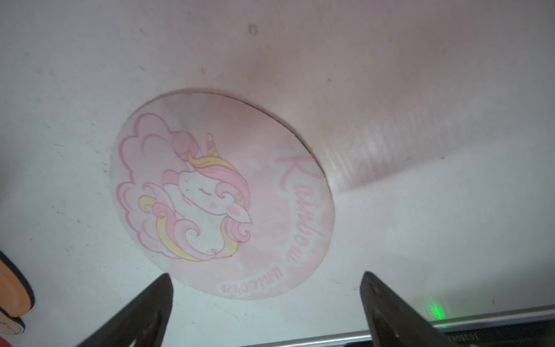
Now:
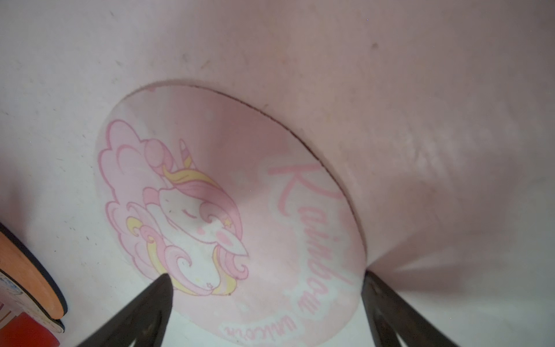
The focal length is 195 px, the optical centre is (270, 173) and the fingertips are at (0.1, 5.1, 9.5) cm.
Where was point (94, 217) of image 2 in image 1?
[92, 199]
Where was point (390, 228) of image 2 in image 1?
[350, 197]
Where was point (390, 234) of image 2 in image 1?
[349, 200]
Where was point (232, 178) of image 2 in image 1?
[247, 164]
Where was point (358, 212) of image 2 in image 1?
[332, 187]
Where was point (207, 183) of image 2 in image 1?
[225, 167]
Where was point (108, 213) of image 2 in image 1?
[119, 193]
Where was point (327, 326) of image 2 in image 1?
[304, 269]
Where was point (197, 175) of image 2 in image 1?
[218, 161]
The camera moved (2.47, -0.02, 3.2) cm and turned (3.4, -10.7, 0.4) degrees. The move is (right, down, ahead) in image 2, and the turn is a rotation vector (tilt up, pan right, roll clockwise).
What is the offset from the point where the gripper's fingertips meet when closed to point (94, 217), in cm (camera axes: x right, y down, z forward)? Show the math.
In image 1: (92, 199)
Lens distortion: small
Corrected for the turn = (92, 199) rotated by (-3.4, 10.7, -0.4) degrees = (149, 208)
Disparity in x = 149 - 94 = 55 px
Pixels from centre = 149 - 270 = -121 px
Depth = (focal length * move right - pixels from centre * move ahead) / disparity = (195 * 2.47 - (-121) * 3.2) / 55 = (481.65 - (-387.2)) / 55 = 868.85 / 55 = 15.8 cm
Right of the camera ≈ -14.3 cm
Down from the camera ≈ 3.3 cm
Offset = (right, down, depth) - fingertips = (-14.3, 3.3, 15.8) - (0.1, 5.1, 9.5) = (-14.4, -1.8, 6.3) cm
Between the fingers? no
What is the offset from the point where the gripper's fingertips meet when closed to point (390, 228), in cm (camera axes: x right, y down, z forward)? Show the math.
In image 1: (350, 197)
Lens distortion: small
Corrected for the turn = (350, 197) rotated by (-3.4, 10.7, -0.4) degrees = (398, 211)
Disparity in y = 211 - 228 = -17 px
Pixels from centre = 211 - 173 = 38 px
Depth = (focal length * move down - pixels from centre * move ahead) / disparity = (195 * (-0.02) - 38 * 3.2) / (-17) = (-3.9 - 121.6) / (-17) = -125.5 / (-17) = 7.4 cm
Right of the camera = (x - centre x) * depth / focal length = (390 - 270) * 7.4 / 195 = 4.6 cm
Down from the camera = (y - centre y) * depth / focal length = (228 - 173) * 7.4 / 195 = 2.1 cm
Offset = (right, down, depth) - fingertips = (4.6, 2.1, 7.4) - (0.1, 5.1, 9.5) = (4.5, -3.0, -2.1) cm
Between the fingers? no
